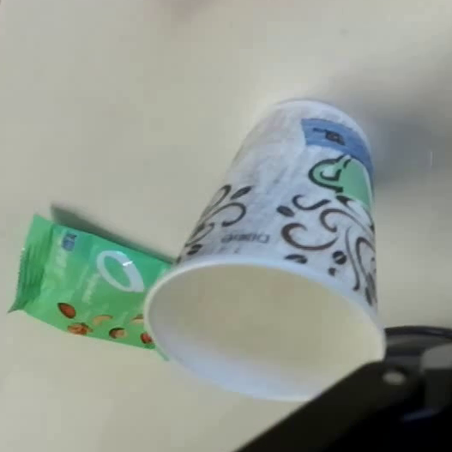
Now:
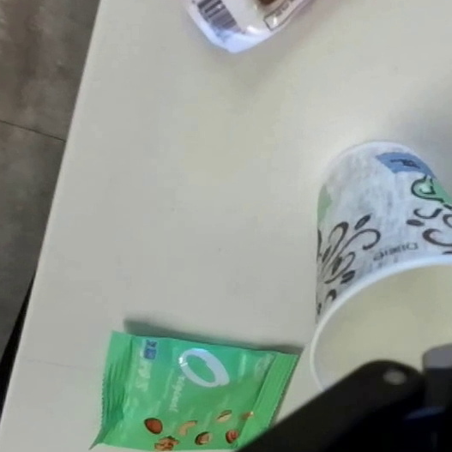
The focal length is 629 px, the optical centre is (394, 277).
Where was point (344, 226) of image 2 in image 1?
[227, 189]
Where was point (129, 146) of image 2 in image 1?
[57, 40]
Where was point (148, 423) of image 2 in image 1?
[62, 306]
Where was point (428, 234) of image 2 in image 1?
[289, 229]
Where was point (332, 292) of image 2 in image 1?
[180, 258]
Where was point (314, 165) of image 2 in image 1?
[248, 108]
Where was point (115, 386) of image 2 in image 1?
[33, 265]
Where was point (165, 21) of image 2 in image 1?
out of view
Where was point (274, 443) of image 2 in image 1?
on the gripper
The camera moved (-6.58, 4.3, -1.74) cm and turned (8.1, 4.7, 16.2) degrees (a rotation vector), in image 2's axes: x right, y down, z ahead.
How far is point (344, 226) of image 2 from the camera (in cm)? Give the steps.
In image 1: (227, 189)
Lens distortion: small
Without the rotation = (227, 189) rotated by (-8.1, -4.7, -16.2) degrees = (166, 335)
Disparity in x = 166 - 344 = -178 px
Pixels from centre = 166 - 394 = -228 px
Depth = (focal length * move right - pixels from centre * move ahead) / disparity = (629 * (-6.58) - (-228) * (-1.74)) / (-178) = (-4138.82 - 396.72) / (-178) = -4535.54 / (-178) = 25.5 cm
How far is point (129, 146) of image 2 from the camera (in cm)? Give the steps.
In image 1: (57, 40)
Lens distortion: small
Without the rotation = (57, 40) rotated by (-8.1, -4.7, -16.2) degrees = (-42, 237)
Disparity in x = -42 - 129 = -171 px
Pixels from centre = -42 - 394 = -436 px
Depth = (focal length * move right - pixels from centre * move ahead) / disparity = (629 * (-6.58) - (-436) * (-1.74)) / (-171) = (-4138.82 - 758.64) / (-171) = -4897.46 / (-171) = 28.6 cm
